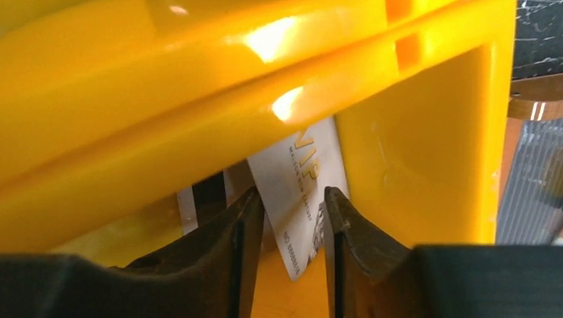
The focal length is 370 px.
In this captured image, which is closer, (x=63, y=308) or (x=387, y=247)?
(x=63, y=308)

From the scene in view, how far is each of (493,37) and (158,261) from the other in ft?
0.290

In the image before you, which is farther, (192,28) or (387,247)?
(387,247)

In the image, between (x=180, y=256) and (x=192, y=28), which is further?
(x=180, y=256)

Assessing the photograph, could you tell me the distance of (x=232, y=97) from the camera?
63 millimetres

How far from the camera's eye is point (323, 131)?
0.156 metres

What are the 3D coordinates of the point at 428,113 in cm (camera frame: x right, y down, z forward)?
(4.4, -1.4, 10.6)

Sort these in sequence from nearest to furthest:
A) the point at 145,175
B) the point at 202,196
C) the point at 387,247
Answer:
1. the point at 145,175
2. the point at 387,247
3. the point at 202,196

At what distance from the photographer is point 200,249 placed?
0.278 feet

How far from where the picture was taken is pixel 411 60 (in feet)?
0.239

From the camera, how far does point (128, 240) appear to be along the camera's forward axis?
0.458 ft

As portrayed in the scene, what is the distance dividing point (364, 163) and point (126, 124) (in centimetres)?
11.0

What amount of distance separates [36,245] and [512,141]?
22.3 centimetres

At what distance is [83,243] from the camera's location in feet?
0.436

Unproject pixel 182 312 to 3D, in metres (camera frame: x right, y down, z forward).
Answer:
(-0.017, 0.026, 0.064)

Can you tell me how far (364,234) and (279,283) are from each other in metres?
0.079

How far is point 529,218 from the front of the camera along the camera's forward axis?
28.6cm

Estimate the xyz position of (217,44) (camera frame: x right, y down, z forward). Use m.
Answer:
(-0.010, -0.018, 0.058)

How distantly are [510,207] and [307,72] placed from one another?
0.874ft

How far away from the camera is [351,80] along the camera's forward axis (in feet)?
0.228

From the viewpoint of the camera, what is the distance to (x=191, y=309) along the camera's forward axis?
0.068m

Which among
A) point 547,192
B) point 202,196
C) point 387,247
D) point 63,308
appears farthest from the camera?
point 547,192

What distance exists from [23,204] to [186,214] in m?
0.092
